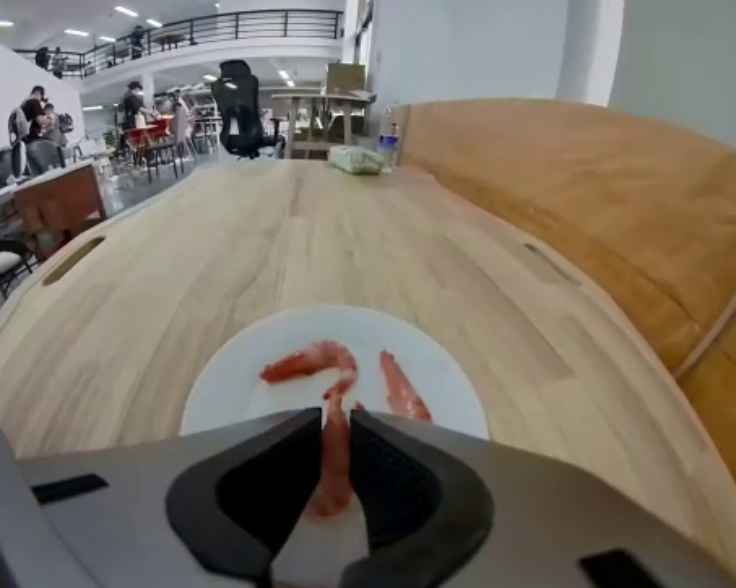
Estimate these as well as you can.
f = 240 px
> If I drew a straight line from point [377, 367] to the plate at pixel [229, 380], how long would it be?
Around 0.091 m
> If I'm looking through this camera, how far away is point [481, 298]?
Around 0.244 m
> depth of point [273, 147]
Around 2.370 m
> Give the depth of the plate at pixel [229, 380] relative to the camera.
Around 0.125 m
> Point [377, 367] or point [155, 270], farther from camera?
Point [155, 270]
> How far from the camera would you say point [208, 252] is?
Around 0.243 m
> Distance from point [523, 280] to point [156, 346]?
Around 0.385 m
